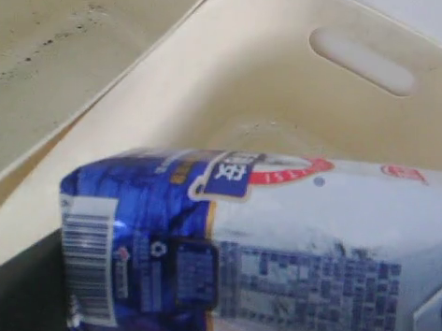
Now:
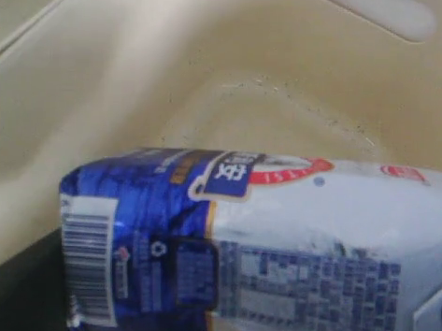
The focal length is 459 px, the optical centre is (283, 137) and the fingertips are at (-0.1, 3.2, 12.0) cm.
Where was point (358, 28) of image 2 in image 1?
[354, 83]
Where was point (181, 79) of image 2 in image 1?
[207, 122]
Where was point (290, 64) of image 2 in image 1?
[299, 110]
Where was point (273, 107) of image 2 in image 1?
[284, 146]
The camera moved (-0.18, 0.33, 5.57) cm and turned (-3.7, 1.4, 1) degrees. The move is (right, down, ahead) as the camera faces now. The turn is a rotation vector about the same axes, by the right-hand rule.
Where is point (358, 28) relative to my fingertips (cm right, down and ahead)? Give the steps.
Match in image 1: (354, 83)
Lens distortion: small
With the camera's turn undone = (354, 83) rotated by (3.7, -1.4, -1) degrees = (342, 52)
Parallax in y = 52 - 28 = 24 px
Pixels from centre = 52 - 137 = -85 px
Depth = (focal length * move down - pixels from centre * move ahead) / parallax = (459 * 0.33 - (-85) * 5.57) / 24 = (151.47 - (-473.45)) / 24 = 624.92 / 24 = 26.0 cm
Right of the camera = (x - centre x) * depth / focal length = (358 - 283) * 26.0 / 459 = 4.2 cm
Down from the camera = (y - centre y) * depth / focal length = (28 - 137) * 26.0 / 459 = -6.2 cm
From the fingertips = (right, down, depth) - fingertips = (4.2, -6.2, 26.0) - (-0.1, 3.2, 12.0) = (4.3, -9.4, 14.0) cm
Between the fingers? no
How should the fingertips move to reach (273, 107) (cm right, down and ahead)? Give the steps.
Match in image 1: (284, 146)
Lens distortion: small
With the camera's turn undone = (284, 146) rotated by (3.7, -1.4, -1) degrees = (273, 116)
Parallax in y = 116 - 107 = 9 px, too small to triangulate
Depth by eye ≈ 32.7 cm
Right of the camera = (x - centre x) * depth / focal length = (273 - 283) * 32.7 / 459 = -0.7 cm
Down from the camera = (y - centre y) * depth / focal length = (107 - 137) * 32.7 / 459 = -2.1 cm
From the fingertips = (right, down, depth) - fingertips = (-0.7, -2.1, 32.7) - (-0.1, 3.2, 12.0) = (-0.6, -5.3, 20.7) cm
Between the fingers? no
